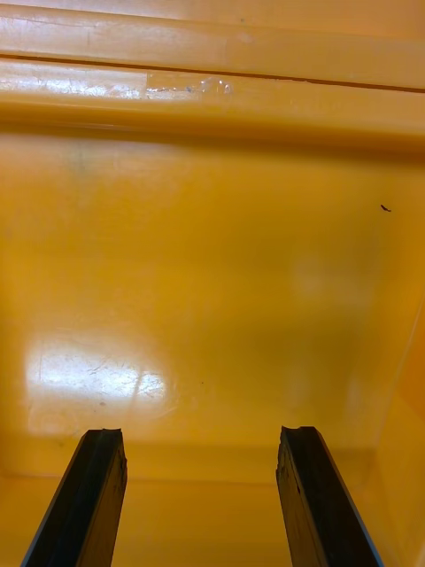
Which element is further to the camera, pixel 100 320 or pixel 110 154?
pixel 100 320

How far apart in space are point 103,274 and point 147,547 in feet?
0.65

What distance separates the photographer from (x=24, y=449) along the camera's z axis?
0.884 feet

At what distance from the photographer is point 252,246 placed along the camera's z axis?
0.21m

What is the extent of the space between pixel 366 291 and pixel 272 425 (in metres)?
0.12

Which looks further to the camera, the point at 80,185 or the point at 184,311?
the point at 184,311

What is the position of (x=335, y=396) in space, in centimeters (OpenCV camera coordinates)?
(9.7, 9.0, 25.6)

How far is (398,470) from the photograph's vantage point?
0.820 ft

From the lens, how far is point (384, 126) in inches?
5.22

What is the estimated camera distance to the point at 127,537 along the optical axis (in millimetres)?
252

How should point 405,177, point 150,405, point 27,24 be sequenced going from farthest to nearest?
point 150,405 > point 405,177 > point 27,24

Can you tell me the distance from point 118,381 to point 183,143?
16.6cm

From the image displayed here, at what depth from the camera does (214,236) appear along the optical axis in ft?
0.70

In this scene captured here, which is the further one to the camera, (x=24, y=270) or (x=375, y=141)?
(x=24, y=270)

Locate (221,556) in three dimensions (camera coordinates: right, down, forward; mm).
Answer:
(12, 197, 240)

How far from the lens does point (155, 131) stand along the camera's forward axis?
0.19 m

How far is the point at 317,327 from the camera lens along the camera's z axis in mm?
236

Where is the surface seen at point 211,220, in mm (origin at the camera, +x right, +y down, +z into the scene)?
(4, -33, 209)

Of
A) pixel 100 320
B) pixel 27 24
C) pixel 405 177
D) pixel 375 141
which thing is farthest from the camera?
pixel 100 320

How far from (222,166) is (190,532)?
0.26 m

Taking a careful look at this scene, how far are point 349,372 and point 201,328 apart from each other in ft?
0.37

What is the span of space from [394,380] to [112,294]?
21.0 centimetres

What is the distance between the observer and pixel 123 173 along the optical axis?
19.9 centimetres
